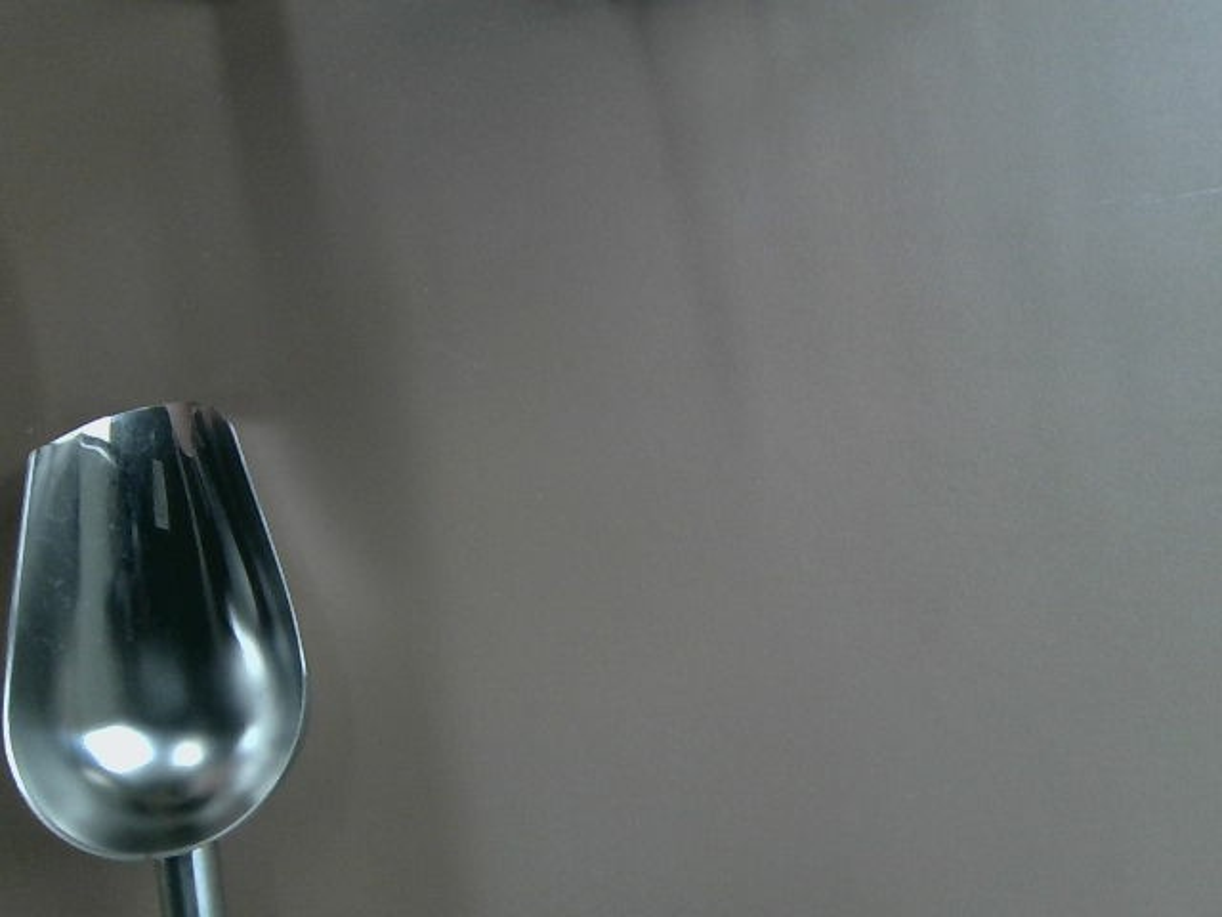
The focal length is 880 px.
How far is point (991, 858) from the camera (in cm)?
34.2
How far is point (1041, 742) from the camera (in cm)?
34.1
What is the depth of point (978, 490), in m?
0.337
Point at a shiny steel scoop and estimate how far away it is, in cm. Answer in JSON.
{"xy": [153, 671], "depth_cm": 29.9}
